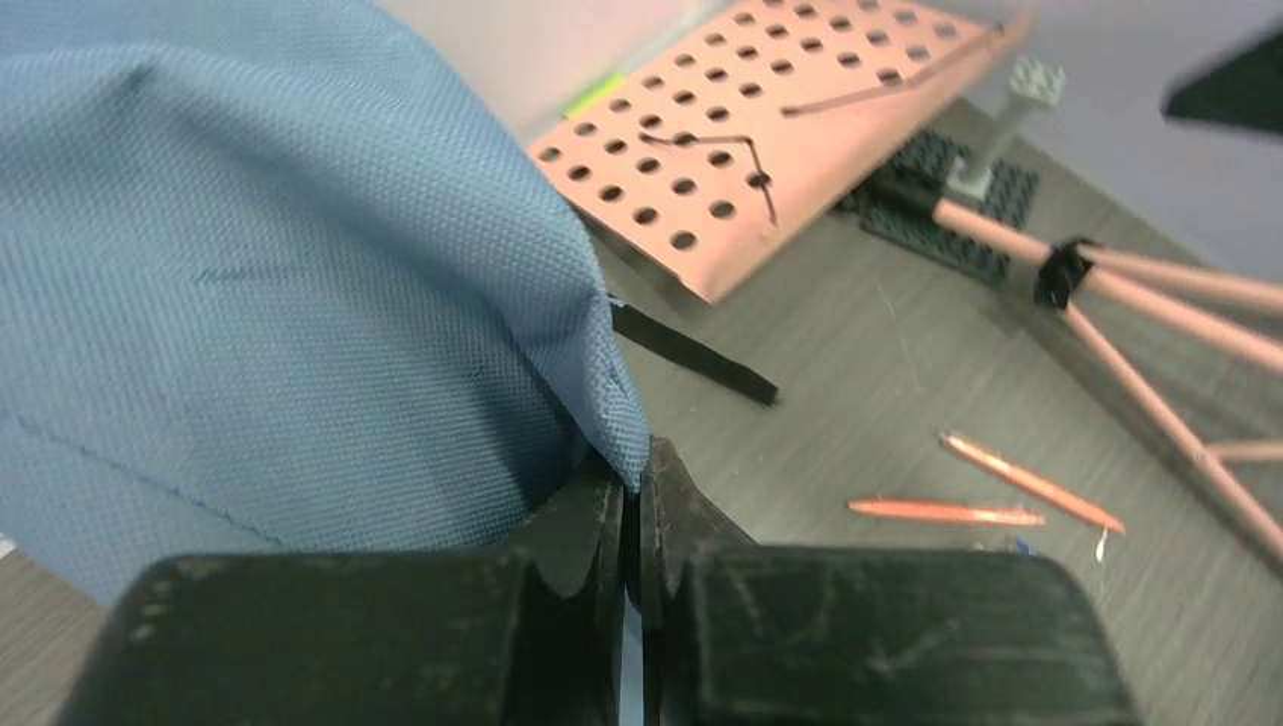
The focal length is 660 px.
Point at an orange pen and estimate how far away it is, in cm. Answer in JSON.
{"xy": [1022, 477], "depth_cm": 48.9}
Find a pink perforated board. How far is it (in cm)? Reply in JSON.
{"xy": [728, 142], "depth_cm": 56.0}
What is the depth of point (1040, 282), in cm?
51.5
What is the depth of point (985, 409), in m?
0.516
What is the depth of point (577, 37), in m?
0.578
